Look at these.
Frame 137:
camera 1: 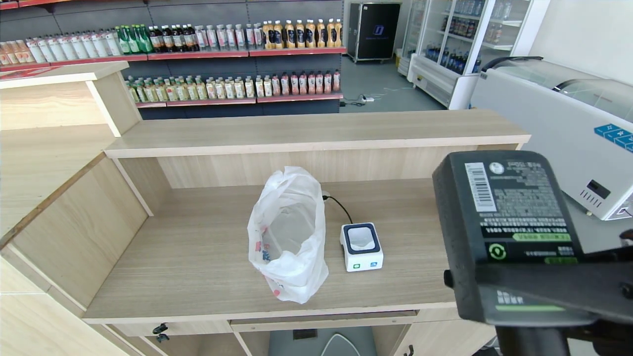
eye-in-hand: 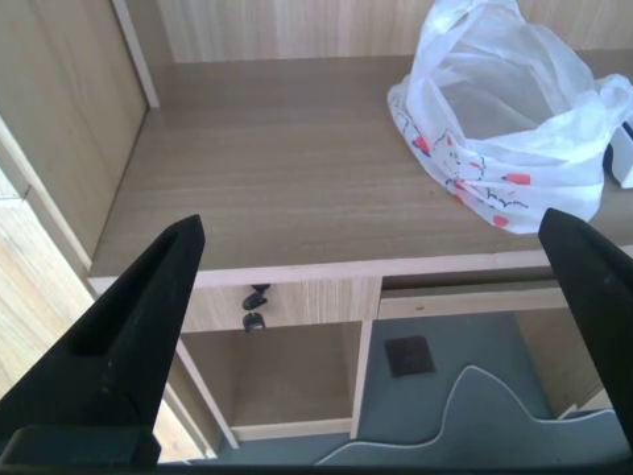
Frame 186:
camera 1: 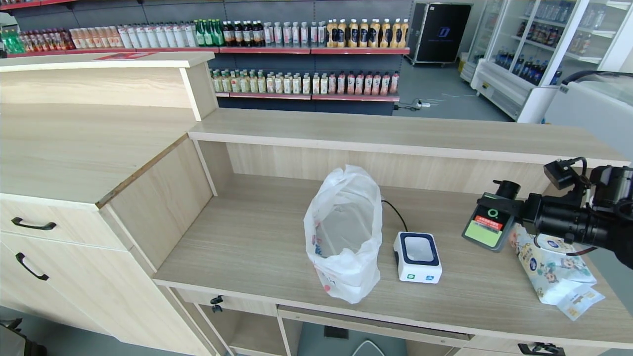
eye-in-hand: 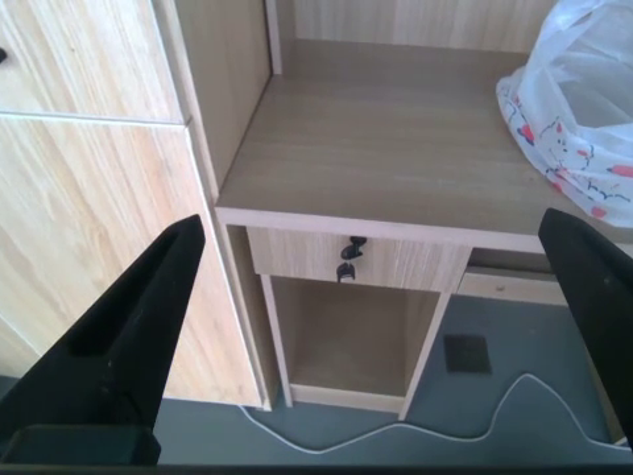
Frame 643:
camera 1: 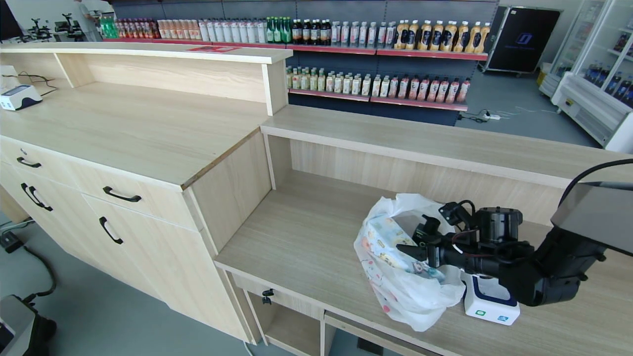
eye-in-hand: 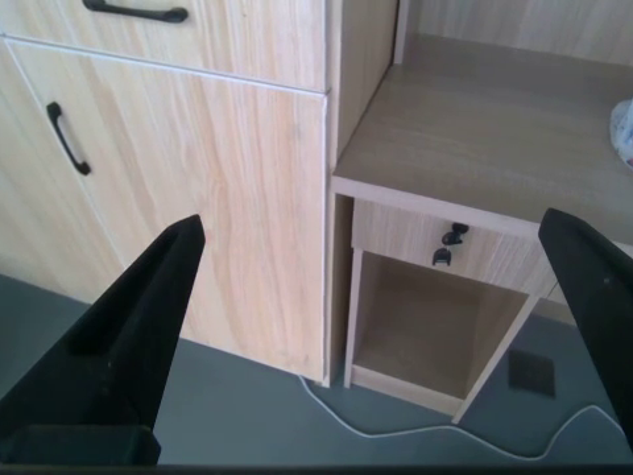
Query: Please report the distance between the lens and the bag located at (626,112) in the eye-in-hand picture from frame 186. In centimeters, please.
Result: 60.5
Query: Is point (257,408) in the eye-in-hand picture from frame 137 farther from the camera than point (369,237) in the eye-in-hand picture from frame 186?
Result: yes
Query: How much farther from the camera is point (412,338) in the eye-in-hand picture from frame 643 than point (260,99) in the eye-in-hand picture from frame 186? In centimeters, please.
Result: 36.0
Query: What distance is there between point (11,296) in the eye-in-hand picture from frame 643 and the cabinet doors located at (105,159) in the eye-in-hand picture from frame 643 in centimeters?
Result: 100.3
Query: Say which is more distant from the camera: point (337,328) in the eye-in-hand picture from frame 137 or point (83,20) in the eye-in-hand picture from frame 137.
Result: point (337,328) in the eye-in-hand picture from frame 137
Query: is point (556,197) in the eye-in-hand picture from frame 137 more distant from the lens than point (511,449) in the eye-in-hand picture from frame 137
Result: no
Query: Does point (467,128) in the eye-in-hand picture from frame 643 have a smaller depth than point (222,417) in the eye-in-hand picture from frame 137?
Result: yes
